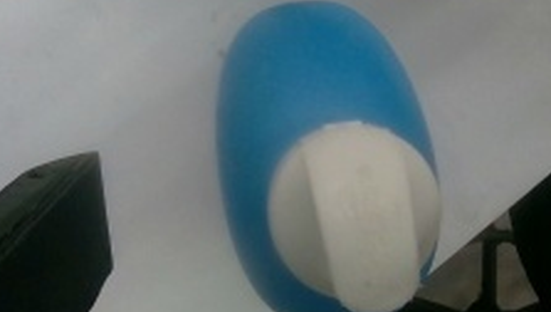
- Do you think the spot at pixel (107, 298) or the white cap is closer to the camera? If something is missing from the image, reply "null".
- The white cap is the nearer one.
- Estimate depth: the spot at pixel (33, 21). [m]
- Around 0.278 m.
